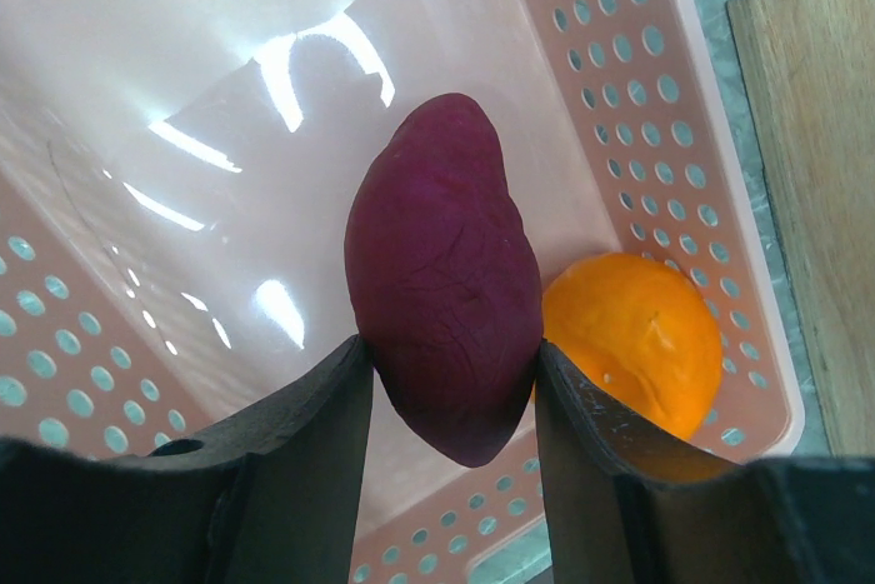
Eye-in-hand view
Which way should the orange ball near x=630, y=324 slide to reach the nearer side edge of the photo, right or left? Right.
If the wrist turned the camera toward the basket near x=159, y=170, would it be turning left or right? Left.
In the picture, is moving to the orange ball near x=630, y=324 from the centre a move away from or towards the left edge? Away from.
